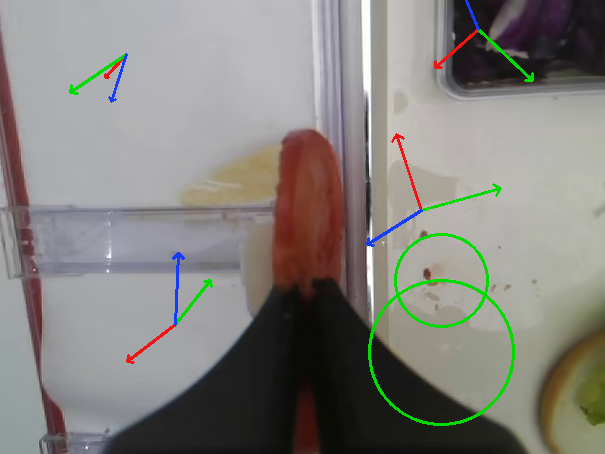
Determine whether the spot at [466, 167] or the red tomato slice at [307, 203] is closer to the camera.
red tomato slice at [307, 203]
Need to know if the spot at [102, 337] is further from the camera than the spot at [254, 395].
yes
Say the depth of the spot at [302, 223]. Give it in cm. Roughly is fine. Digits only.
11
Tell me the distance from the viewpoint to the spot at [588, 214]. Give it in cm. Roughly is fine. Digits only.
21
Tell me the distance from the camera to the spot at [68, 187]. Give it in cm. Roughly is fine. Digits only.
24
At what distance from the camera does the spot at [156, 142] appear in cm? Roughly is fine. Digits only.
23
